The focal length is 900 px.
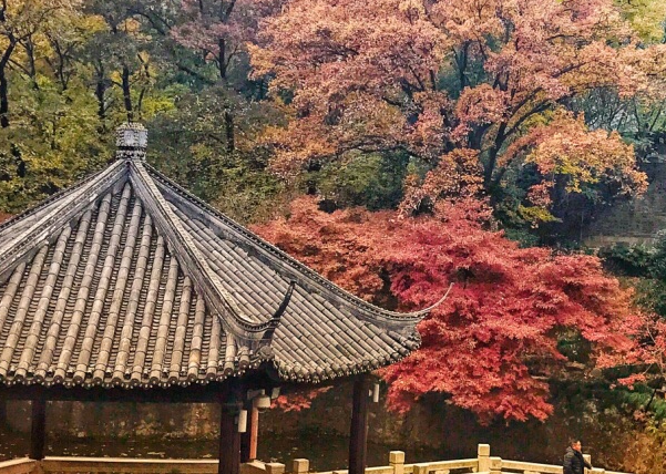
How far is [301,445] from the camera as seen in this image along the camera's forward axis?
21218mm

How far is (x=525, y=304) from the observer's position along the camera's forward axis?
640 inches

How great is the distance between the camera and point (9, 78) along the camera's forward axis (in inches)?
931

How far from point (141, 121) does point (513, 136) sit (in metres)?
9.30

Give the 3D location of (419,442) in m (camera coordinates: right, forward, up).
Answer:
(2.05, 21.26, -4.81)

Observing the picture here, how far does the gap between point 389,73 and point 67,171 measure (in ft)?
25.4

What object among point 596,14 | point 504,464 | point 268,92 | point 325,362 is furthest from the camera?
point 268,92

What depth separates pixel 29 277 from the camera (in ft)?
28.1

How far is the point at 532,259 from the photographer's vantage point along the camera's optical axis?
1726cm

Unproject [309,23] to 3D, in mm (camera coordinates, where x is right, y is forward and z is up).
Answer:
(-465, 19222, 4508)

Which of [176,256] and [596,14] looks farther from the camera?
[596,14]

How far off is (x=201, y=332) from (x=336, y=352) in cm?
152

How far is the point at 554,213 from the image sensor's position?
2844cm

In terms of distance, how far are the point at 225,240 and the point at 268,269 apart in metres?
0.55

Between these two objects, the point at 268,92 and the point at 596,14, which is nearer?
the point at 596,14

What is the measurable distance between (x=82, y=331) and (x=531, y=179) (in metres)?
19.2

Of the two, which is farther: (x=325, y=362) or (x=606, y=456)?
(x=606, y=456)

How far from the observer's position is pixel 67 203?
9.66 meters

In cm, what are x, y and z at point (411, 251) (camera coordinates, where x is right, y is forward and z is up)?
(148, 1685, -28)

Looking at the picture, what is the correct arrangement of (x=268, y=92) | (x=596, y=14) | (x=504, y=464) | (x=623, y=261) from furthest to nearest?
(x=623, y=261), (x=268, y=92), (x=596, y=14), (x=504, y=464)

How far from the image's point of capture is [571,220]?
28.9 metres

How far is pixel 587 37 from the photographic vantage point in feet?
61.8

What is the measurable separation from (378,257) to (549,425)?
283 inches
